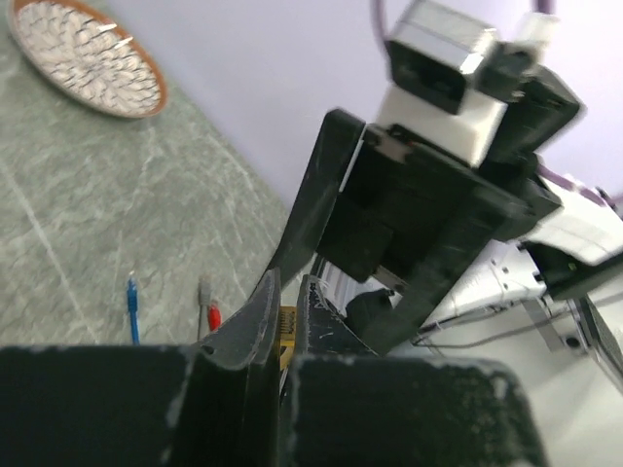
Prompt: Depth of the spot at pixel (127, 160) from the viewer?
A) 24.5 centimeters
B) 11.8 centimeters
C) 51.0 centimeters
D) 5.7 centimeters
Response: C

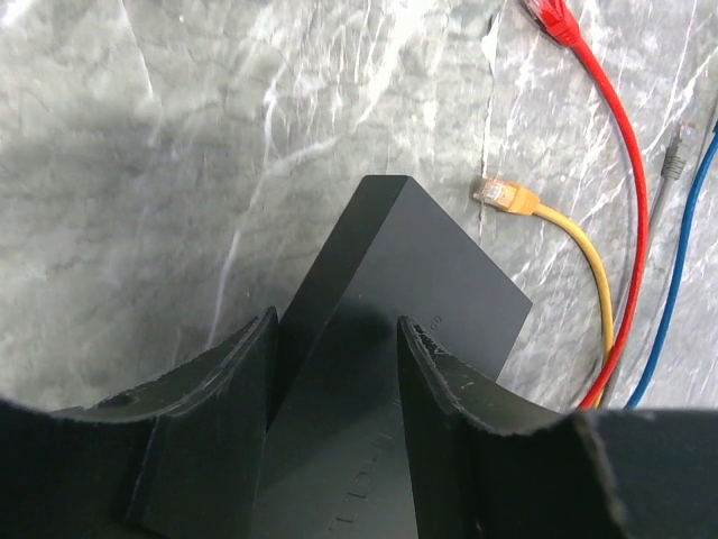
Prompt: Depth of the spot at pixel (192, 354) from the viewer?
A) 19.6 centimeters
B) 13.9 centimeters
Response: B

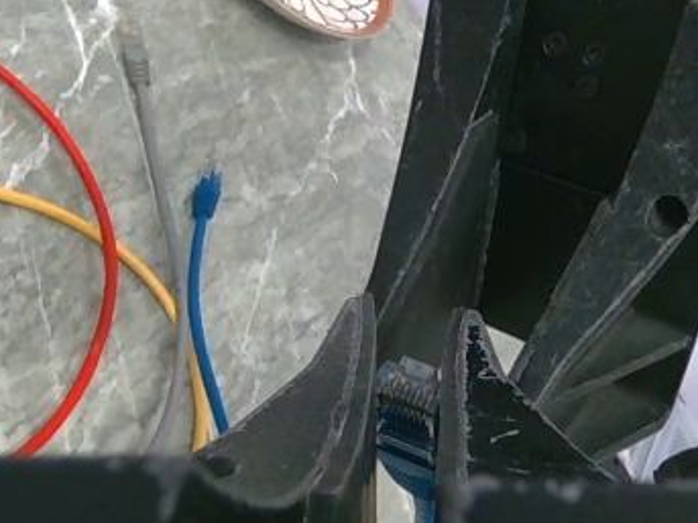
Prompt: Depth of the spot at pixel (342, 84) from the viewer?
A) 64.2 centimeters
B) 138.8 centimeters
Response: A

